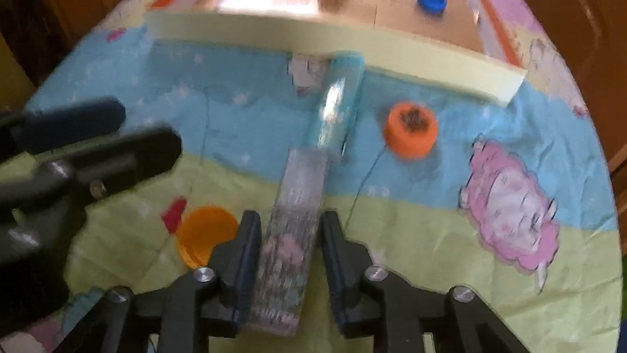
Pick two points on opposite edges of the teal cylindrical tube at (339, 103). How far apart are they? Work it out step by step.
Real span ≈ 2.1 cm
Endpoints: (321, 97), (355, 108)
Apparent span = √((355 - 321)² + (108 - 97)²) = 36 px
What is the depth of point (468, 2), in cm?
24.6
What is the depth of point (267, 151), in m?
0.152
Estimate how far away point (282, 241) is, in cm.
10.5
